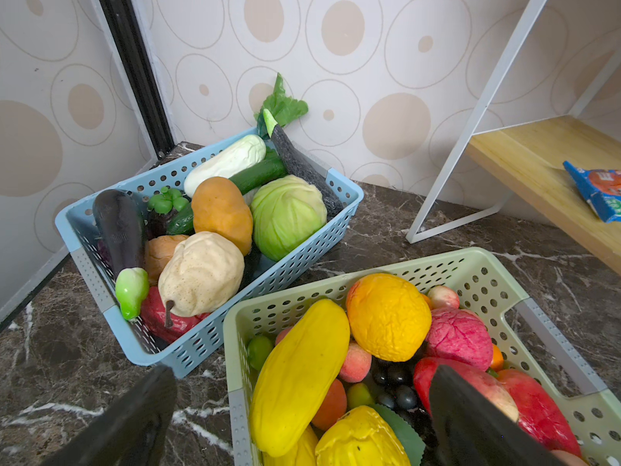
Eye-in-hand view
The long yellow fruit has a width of 2.1 inches.
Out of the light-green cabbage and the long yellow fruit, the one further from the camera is the light-green cabbage.
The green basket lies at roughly 11.9 inches from the camera.
